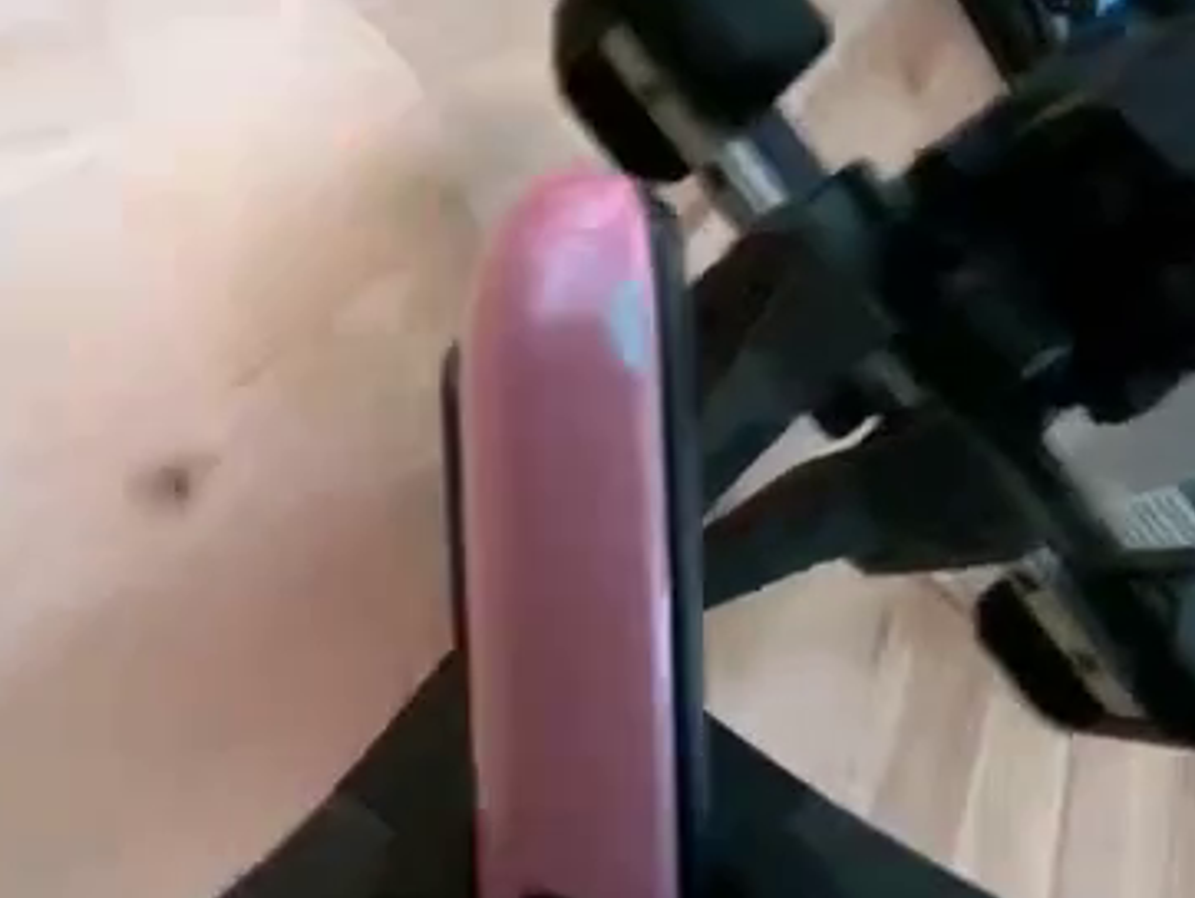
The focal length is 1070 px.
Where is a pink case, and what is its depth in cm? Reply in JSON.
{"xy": [566, 477], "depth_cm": 5.6}
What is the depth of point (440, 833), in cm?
6.7
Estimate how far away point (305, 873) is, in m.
0.062
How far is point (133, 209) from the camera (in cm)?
16.8
